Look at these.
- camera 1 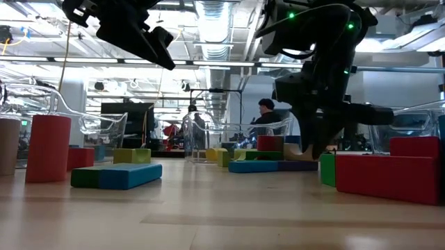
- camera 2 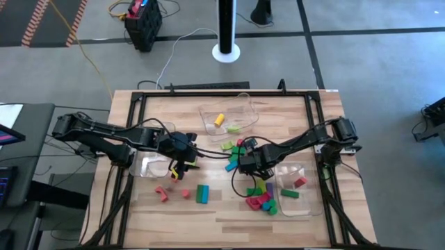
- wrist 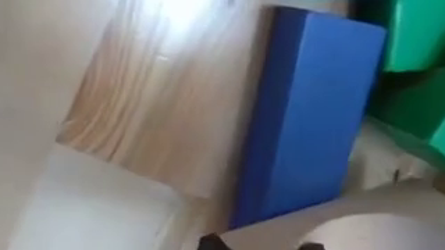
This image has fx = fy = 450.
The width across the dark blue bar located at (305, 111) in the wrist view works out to 2.7 centimetres.
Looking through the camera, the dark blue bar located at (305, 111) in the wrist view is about 10.9 centimetres away.
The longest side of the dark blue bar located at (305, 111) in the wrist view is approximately 5.0 centimetres.
